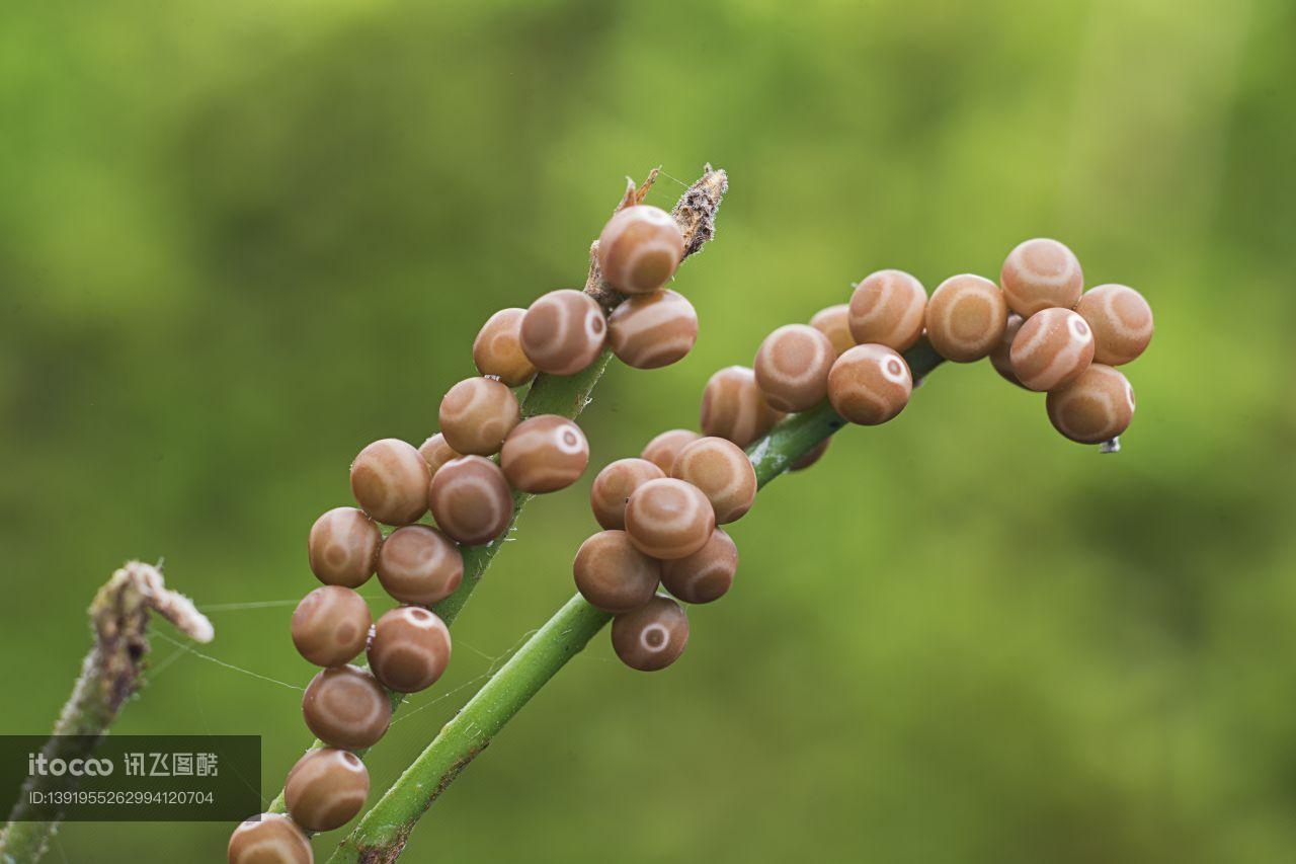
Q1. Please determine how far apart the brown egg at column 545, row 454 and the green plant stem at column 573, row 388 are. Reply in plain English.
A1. The distance separating the brown egg at column 545, row 454 and the green plant stem at column 573, row 388 is roughly 0.2 cm.

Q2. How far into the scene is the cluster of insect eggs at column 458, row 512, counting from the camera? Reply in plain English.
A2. The cluster of insect eggs at column 458, row 512 lies at roughly 3.9 cm from the camera.

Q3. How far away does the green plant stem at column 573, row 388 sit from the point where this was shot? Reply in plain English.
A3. The depth at the green plant stem at column 573, row 388 is 4.0 cm.

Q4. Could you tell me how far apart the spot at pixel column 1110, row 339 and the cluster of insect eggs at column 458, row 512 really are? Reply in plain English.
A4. A string stretched from the spot at pixel column 1110, row 339 to the cluster of insect eggs at column 458, row 512 would measure 1.4 cm.

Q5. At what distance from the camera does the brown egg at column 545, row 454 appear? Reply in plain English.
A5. The distance between the lens and the brown egg at column 545, row 454 is 3.8 cm.

